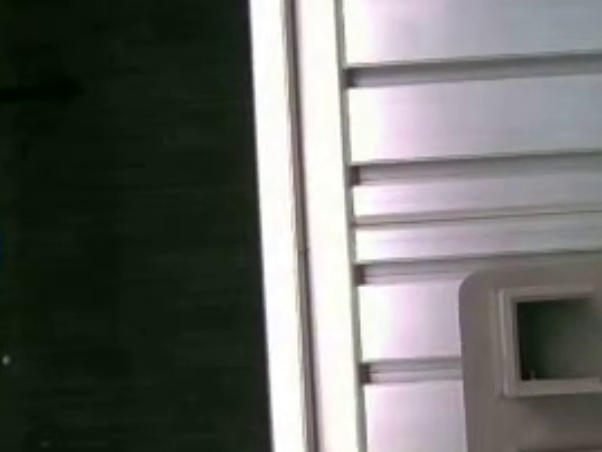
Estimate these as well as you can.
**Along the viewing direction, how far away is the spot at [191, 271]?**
127.0cm.

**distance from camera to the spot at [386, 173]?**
36.5cm.

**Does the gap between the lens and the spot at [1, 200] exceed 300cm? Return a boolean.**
False

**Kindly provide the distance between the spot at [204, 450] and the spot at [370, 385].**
92.6cm.

